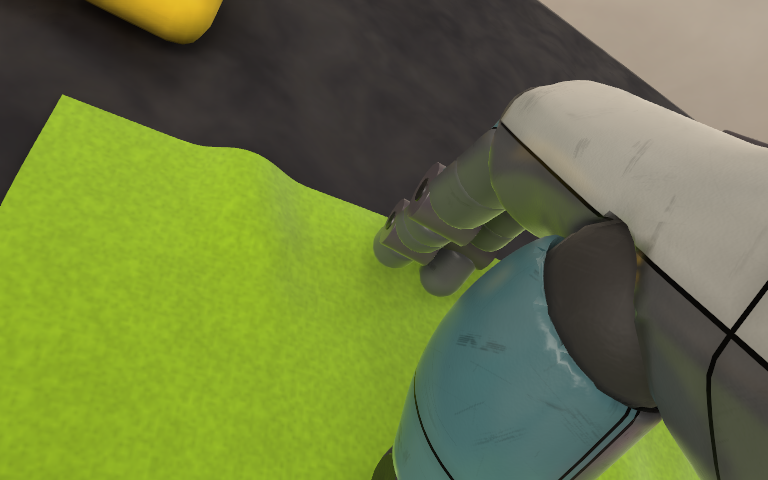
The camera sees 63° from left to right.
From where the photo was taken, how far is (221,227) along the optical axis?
0.235m

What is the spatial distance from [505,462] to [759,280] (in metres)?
0.048

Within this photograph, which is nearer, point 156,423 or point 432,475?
point 432,475

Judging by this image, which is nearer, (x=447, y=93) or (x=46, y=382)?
(x=46, y=382)

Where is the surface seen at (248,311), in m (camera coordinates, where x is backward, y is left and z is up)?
(-0.224, 0.049, -0.026)

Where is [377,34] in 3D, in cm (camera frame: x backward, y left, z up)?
(-36.5, 0.4, 12.1)

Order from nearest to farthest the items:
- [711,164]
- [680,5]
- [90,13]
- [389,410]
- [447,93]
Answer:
[711,164], [389,410], [90,13], [447,93], [680,5]

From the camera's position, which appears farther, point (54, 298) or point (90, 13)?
point (90, 13)

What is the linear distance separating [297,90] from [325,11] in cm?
7.3

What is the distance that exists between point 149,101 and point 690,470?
30.3 centimetres

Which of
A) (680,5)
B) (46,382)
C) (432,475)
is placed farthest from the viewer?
(680,5)

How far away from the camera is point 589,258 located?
0.311 ft

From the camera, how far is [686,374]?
0.253 feet

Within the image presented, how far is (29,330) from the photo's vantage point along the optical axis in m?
0.185

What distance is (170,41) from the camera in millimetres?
273

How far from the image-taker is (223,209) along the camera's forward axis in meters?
0.238

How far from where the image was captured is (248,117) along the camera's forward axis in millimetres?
277

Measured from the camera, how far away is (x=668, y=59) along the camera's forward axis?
65.04 inches

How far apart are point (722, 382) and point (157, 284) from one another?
7.23 inches

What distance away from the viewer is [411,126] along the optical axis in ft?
1.101

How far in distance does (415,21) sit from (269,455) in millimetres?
290

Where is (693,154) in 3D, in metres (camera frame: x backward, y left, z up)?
(-0.092, -0.046, 0.013)

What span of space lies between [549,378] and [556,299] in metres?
0.012
